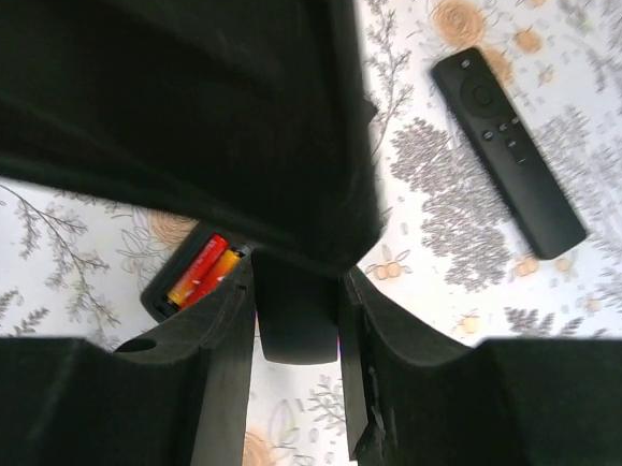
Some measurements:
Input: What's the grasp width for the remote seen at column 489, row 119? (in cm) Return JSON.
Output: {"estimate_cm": 3.7}
